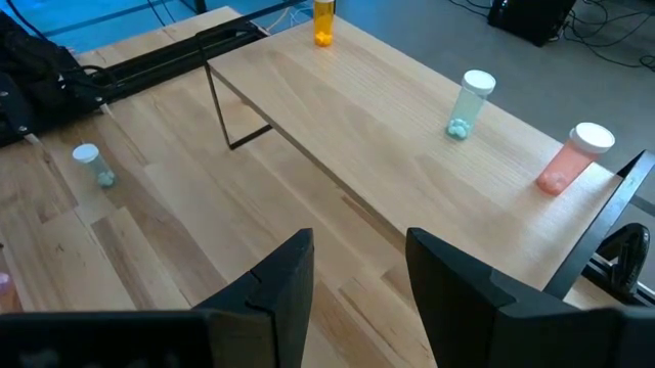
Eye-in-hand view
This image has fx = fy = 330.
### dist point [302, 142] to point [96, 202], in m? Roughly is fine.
0.32 meters

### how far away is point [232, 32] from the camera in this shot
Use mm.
687 millimeters

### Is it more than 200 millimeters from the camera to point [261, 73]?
yes

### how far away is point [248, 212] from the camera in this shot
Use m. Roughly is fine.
0.44 meters

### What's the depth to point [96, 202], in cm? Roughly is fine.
44 centimeters

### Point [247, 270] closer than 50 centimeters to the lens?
yes

